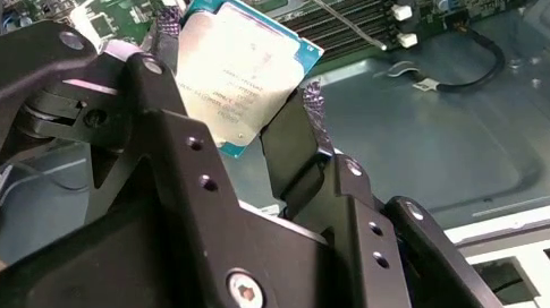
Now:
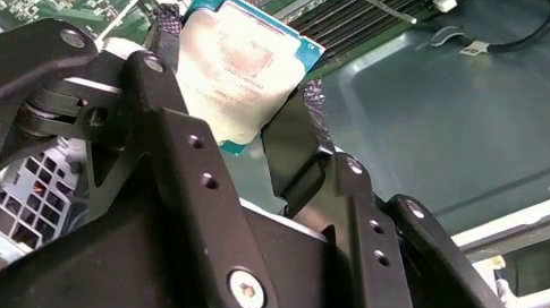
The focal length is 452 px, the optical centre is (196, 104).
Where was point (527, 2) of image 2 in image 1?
[476, 53]
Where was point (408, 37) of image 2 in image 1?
[369, 64]
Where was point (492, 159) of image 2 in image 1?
[427, 184]
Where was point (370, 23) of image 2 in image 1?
[338, 43]
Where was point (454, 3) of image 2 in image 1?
[415, 41]
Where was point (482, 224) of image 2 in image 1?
hidden
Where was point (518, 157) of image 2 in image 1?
[450, 186]
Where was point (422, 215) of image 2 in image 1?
on the gripper
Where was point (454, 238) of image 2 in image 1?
hidden
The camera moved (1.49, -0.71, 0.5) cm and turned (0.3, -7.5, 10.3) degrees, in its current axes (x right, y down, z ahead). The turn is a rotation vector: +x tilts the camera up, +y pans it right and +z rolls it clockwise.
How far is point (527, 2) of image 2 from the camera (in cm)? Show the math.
In image 1: (476, 53)
Lens distortion: too large to triangulate
Depth by eye ~ 23.6 cm
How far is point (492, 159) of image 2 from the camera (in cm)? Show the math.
In image 1: (427, 184)
Lens distortion: small
Corrected for the turn = (427, 184) rotated by (-0.3, 7.5, -10.3) degrees = (520, 141)
Parallax in x = 520 - 492 = 28 px
Pixels from centre = 520 - 196 = 324 px
Depth = (focal length * move right - pixels from centre * move ahead) / parallax = (452 * 1.49 - 324 * 0.5) / 28 = (673.48 - 162) / 28 = 511.48 / 28 = 18.3 cm
